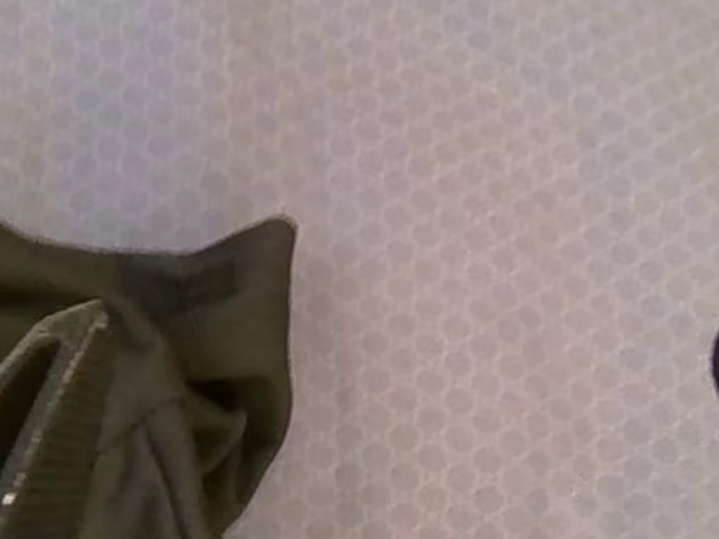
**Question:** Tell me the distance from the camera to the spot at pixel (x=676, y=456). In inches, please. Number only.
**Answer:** 9

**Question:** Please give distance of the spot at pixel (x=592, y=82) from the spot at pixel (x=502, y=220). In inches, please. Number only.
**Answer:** 2

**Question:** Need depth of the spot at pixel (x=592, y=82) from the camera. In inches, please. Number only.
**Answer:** 10

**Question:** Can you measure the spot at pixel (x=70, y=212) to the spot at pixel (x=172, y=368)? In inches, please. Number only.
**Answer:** 2

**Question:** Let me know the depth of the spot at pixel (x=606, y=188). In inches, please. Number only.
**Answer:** 10

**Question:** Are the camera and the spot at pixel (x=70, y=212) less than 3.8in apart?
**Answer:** No

